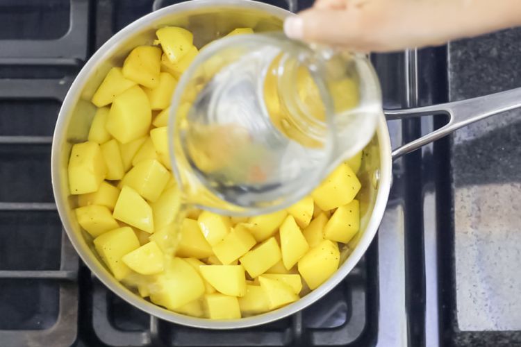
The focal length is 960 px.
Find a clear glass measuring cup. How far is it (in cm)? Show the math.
Position in the image: (267, 121)
Edges: (173, 162), (375, 75)
Size in the image = sqrt((375 - 173)^2 + (162 - 75)^2) = 220 px
Physical size: about 12.0 cm
Distance from the camera = focal length * physical size / size in the image = 960 * 12.0 / 220 = 52.4 cm
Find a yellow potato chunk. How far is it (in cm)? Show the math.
Position in the image: (129, 115)
Edges: (121, 142), (139, 87)
Size in the image = sqrt((139 - 121)^2 + (142 - 87)^2) = 58 px
Physical size: about 3.6 cm
Distance from the camera = focal length * physical size / size in the image = 960 * 3.6 / 58 = 59.6 cm
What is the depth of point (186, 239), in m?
0.591
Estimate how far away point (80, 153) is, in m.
0.585
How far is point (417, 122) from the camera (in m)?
0.619
